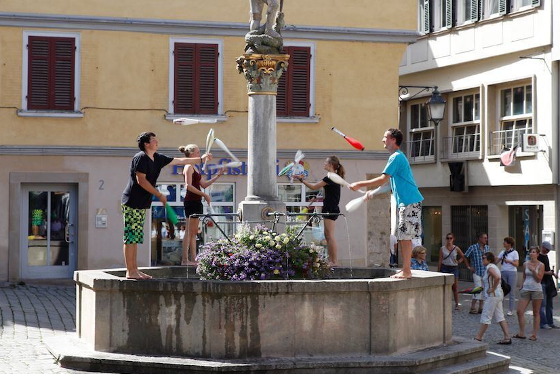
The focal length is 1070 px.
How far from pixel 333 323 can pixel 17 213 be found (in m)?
14.1

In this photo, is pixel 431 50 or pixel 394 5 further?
pixel 431 50

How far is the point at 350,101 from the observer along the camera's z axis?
25494mm

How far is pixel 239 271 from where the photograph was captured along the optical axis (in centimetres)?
1159

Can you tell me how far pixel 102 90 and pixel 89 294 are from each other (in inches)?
507

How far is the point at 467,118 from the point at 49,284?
1523 cm

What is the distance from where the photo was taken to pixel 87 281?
459 inches

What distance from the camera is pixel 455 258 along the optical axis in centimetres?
2242

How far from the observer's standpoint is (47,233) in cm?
2404

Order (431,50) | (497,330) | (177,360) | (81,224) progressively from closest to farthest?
1. (177,360)
2. (497,330)
3. (81,224)
4. (431,50)

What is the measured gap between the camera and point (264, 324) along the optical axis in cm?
1065

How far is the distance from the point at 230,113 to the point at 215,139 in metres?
10.2

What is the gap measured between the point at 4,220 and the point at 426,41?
16.2m

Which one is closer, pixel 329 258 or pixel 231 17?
pixel 329 258

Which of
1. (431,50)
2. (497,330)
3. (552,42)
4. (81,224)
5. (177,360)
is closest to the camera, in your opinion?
(177,360)

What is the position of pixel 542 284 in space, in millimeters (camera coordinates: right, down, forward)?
(4981, 1851, 20295)

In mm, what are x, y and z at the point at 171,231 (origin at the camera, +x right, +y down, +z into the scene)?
(-2479, 1010, 24580)

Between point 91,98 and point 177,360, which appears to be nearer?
point 177,360

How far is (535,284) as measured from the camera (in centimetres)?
1783

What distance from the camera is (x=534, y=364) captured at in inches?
573

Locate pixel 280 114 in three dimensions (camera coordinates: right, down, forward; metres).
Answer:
(0.01, -1.71, 25.20)

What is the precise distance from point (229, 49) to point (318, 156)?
3266 mm

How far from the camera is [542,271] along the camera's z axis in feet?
58.7
